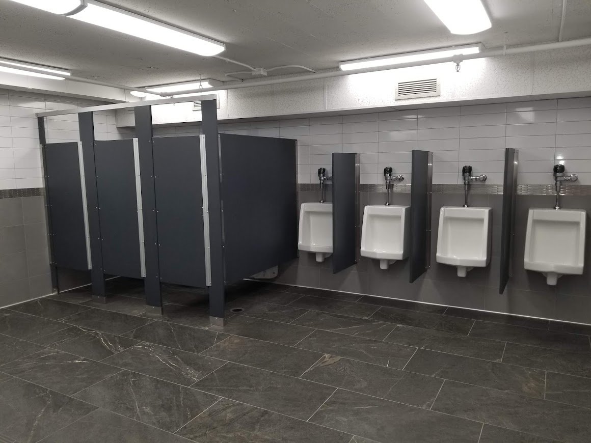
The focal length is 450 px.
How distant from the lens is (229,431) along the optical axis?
249 centimetres

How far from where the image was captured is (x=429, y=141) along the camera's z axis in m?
4.53

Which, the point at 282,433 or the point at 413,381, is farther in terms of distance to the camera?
the point at 413,381

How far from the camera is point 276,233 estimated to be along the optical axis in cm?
496

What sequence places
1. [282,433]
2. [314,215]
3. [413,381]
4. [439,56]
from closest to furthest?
[282,433] → [413,381] → [439,56] → [314,215]

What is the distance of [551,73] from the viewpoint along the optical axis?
3.62 metres

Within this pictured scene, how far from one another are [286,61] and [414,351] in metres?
2.86

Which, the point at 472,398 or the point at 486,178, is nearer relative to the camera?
the point at 472,398

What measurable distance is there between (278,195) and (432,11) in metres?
2.60

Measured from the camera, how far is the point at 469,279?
445 centimetres

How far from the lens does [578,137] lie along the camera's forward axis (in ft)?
12.7

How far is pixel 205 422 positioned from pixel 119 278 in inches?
152

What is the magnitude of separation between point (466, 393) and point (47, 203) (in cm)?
474

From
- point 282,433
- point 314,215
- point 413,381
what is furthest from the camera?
point 314,215

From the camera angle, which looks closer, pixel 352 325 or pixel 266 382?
pixel 266 382

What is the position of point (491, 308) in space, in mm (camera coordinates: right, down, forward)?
(1923, 855, 4379)

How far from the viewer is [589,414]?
2590 mm

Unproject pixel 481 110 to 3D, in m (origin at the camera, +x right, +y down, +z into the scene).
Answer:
(1.77, -1.05, 4.25)

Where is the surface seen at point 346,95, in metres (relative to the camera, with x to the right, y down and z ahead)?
(0.51, -1.26, 4.50)

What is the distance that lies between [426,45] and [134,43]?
240 centimetres

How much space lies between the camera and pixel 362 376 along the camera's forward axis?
123 inches

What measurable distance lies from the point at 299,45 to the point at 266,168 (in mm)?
1401

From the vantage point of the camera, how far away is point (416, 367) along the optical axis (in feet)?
10.6
